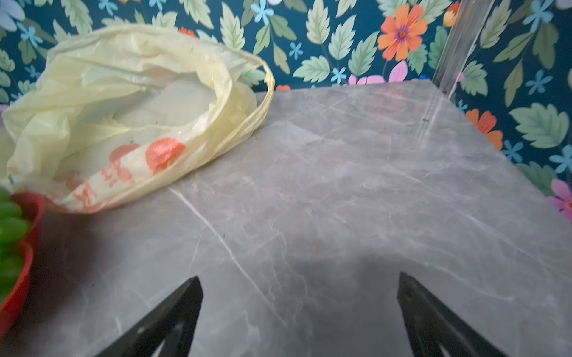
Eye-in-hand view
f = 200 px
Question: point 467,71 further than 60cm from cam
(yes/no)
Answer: No.

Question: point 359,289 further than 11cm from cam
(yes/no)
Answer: Yes.

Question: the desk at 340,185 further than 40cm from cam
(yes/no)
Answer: No.

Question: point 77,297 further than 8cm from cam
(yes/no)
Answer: Yes.

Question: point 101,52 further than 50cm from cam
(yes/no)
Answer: No.

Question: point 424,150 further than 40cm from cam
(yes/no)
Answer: No.

